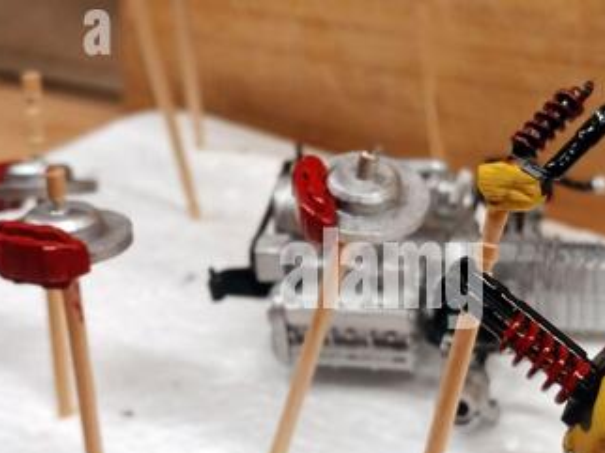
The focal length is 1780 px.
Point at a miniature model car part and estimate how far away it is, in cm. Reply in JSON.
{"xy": [534, 341], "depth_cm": 17.4}
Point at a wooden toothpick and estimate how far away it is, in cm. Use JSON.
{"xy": [85, 378], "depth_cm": 20.3}
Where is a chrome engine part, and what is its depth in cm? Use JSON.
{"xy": [416, 333], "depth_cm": 23.6}
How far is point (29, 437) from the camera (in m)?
0.231
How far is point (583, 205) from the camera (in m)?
0.271
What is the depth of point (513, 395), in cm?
23.9
